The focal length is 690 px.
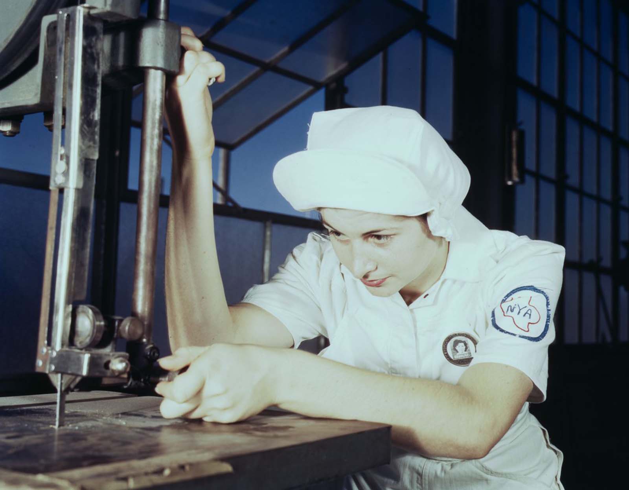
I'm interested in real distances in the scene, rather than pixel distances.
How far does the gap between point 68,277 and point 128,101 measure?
1621 millimetres

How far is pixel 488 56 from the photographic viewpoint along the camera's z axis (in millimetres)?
4578

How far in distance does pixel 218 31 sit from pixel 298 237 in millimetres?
958

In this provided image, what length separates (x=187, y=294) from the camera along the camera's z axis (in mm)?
1198

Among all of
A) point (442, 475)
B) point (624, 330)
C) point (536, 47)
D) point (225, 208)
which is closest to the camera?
point (442, 475)

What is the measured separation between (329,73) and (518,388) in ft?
7.86

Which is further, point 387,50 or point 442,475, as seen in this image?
point 387,50

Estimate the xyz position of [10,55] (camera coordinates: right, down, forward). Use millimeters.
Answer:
(-376, -234, 855)

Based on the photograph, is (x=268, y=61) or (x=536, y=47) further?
(x=536, y=47)

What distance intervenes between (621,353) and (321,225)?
3.95 meters

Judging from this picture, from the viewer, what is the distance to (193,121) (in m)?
1.06

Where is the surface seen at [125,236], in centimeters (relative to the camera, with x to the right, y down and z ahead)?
(-61, -3, 224)

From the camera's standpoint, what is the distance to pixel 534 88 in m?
5.26

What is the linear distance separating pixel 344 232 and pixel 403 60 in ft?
9.96

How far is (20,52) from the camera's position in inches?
33.6

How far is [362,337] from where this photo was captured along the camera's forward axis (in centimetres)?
132

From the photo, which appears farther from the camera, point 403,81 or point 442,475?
point 403,81

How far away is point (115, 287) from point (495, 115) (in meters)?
3.06

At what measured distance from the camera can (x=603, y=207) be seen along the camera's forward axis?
6.33 metres

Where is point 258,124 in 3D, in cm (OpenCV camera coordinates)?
(-23, -50, 285)

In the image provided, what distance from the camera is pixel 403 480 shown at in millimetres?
1216

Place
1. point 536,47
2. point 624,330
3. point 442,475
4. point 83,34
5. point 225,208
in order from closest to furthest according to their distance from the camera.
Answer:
1. point 83,34
2. point 442,475
3. point 225,208
4. point 536,47
5. point 624,330

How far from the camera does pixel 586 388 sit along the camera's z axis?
189 inches
